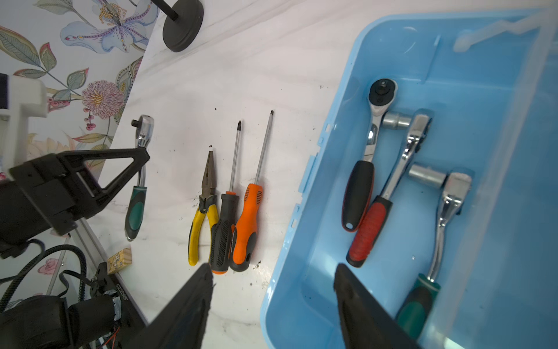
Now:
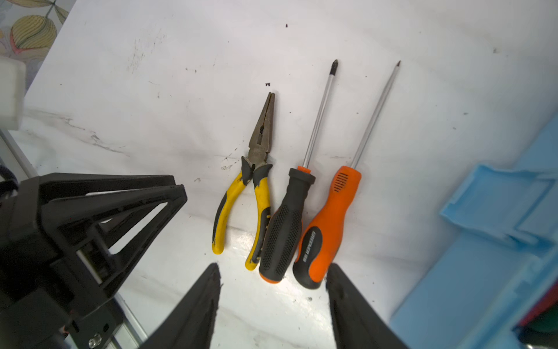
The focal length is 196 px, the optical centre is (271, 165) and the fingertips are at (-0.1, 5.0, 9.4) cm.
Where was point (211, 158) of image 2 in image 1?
[187, 202]
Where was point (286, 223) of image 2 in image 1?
[219, 229]
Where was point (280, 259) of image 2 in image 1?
[218, 254]
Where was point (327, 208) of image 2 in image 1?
[242, 213]
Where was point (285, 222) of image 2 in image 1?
[219, 229]
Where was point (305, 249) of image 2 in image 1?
[231, 244]
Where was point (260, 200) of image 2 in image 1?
[210, 220]
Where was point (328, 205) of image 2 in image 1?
[243, 211]
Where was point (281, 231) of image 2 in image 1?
[216, 235]
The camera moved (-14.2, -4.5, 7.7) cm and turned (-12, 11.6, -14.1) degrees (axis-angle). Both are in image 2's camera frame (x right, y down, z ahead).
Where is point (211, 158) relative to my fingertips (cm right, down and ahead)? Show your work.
In image 1: (187, 202)
Lens distortion: small
With the camera's turn undone = (187, 202) rotated by (12, -11.6, 14.1) degrees = (134, 134)
Shift in x = 134 - 211 = -77 px
Pixels from centre = 134 - 271 = -137 px
Depth = (focal length · move right - pixels from centre · move ahead) / shift = (196 · (-14.2) - (-137) · 7.7) / (-77) = (-2783.2 - (-1054.9)) / (-77) = -1728.3 / (-77) = 22.4 cm
Right of the camera = (x - centre x) · depth / focal length = (211 - 271) · 22.4 / 196 = -6.9 cm
Down from the camera = (y - centre y) · depth / focal length = (158 - 165) · 22.4 / 196 = -0.8 cm
Offset = (right, down, depth) - fingertips = (-6.9, -0.8, 22.4) - (-0.1, 5.0, 9.4) = (-6.8, -5.8, 13.0) cm
Between the fingers? no
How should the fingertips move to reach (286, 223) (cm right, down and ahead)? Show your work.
In image 1: (219, 229)
Lens distortion: small
With the camera's turn undone = (219, 229) rotated by (12, -11.6, 14.1) degrees = (167, 170)
Shift in x = 167 - 286 = -119 px
Pixels from centre = 167 - 271 = -104 px
Depth = (focal length · move right - pixels from centre · move ahead) / shift = (196 · (-14.2) - (-104) · 7.7) / (-119) = (-2783.2 - (-800.8)) / (-119) = -1982.4 / (-119) = 16.7 cm
Right of the camera ≈ 1.2 cm
Down from the camera ≈ 4.6 cm
Offset = (right, down, depth) - fingertips = (1.2, 4.6, 16.7) - (-0.1, 5.0, 9.4) = (1.3, -0.4, 7.3) cm
Between the fingers? no
